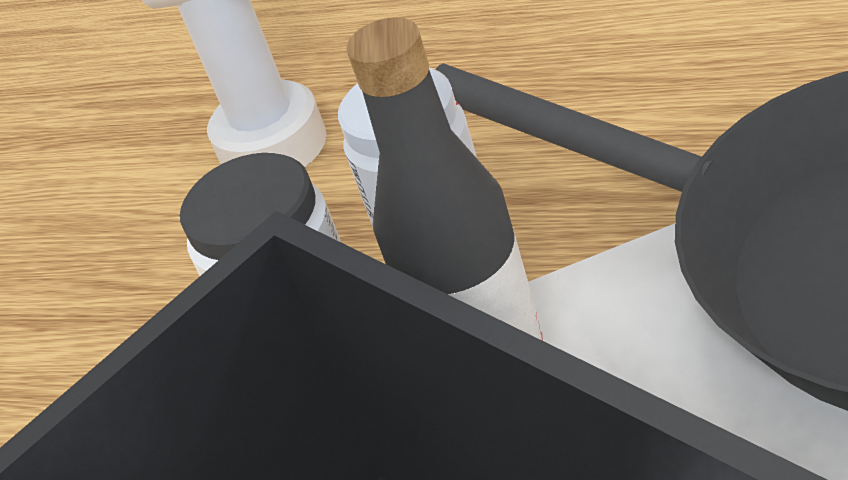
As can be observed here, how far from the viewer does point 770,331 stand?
675 millimetres

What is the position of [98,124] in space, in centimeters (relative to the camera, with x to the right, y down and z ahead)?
(-23.6, -8.4, 97.6)

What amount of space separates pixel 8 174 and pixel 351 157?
1.331 ft

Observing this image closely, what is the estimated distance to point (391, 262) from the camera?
59.2cm

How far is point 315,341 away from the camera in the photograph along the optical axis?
60.2 centimetres

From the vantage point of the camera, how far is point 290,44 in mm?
990

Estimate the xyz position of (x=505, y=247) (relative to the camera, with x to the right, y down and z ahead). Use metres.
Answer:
(0.036, 0.003, 0.593)

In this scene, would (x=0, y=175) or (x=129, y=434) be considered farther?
(x=0, y=175)

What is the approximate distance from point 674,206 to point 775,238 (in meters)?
0.066

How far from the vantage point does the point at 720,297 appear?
676mm

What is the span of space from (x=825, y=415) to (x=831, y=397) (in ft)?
0.075

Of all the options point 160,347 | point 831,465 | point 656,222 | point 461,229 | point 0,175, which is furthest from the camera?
point 0,175

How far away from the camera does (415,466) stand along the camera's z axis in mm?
625

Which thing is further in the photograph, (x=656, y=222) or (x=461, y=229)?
(x=656, y=222)

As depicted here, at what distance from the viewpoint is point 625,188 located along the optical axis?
0.785m

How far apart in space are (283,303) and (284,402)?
50mm

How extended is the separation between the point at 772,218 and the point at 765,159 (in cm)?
3.3

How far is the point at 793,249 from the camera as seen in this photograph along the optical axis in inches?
28.01

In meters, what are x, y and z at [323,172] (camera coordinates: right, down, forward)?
(-0.065, -0.044, 0.868)

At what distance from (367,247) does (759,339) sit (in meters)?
0.244

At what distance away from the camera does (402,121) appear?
21.44 inches

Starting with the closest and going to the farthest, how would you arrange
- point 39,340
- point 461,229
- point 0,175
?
point 461,229 → point 39,340 → point 0,175

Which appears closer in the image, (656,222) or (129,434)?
(129,434)
